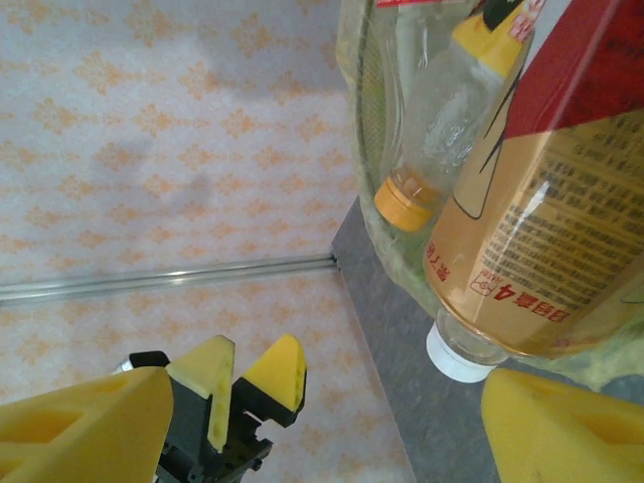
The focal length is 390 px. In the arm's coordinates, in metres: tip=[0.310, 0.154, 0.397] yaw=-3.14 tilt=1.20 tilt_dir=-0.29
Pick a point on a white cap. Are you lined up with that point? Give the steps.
White cap: pixel (455, 360)
Spot straight below the gripper: (525, 340)
Error right in the image ≈ -0.038 m
Error up in the image ≈ -0.026 m
Image right, in the arm's axes = (cos(yaw), sin(yaw)) = (cos(-3.14), sin(-3.14)) = (-1.000, -0.002)
Image up, in the arm's axes = (-sin(yaw), cos(yaw)) = (0.002, -1.000)
Move = error right × image right + error up × image up = -0.038 × (-1.000, -0.002) + (-0.026) × (0.002, -1.000) = (0.038, 0.026) m
Goal = tip + move = (0.310, 0.154) + (0.038, 0.026) = (0.348, 0.180) m
Distance to move = √(0.038² + 0.026²) = 0.046 m
Lined up (within 0.02 m)? 0.046 ≥ 0.02, so no
